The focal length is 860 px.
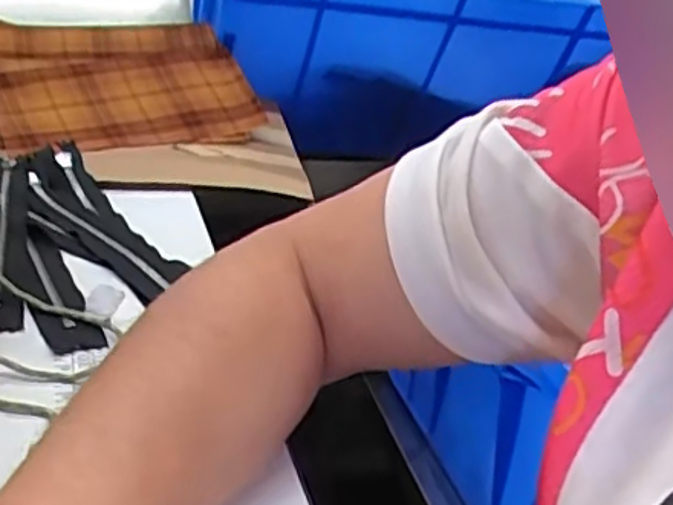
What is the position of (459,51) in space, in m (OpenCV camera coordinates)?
(0.106, -0.174, 0.746)

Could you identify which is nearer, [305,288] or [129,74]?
[305,288]

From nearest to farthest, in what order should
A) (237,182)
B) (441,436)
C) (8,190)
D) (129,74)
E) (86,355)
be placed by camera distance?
(86,355)
(8,190)
(237,182)
(129,74)
(441,436)

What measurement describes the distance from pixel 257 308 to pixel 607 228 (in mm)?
125

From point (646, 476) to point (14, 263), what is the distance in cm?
32.8

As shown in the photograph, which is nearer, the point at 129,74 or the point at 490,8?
the point at 129,74

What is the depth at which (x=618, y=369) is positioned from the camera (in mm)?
248

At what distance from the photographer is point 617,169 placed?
0.262 metres

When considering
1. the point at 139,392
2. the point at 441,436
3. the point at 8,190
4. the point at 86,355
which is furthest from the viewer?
the point at 441,436

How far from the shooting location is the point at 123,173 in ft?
1.817

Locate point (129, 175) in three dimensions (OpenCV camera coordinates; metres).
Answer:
(-0.136, -0.051, 0.555)

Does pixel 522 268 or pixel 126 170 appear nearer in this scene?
pixel 522 268

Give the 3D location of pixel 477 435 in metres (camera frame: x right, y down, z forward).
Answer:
(0.107, 0.138, 0.652)

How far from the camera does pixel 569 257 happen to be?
0.282 m

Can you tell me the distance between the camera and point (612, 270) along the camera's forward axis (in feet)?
0.846

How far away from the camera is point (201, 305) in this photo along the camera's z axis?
1.023 feet

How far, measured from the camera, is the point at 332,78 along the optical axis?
2.470ft

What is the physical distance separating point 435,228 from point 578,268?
5.2 centimetres

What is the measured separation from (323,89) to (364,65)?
0.045 meters

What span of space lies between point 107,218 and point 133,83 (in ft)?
0.562

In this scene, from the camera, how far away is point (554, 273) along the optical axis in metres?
0.287

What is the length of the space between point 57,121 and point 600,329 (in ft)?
1.474

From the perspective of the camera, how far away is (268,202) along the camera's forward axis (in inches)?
22.72
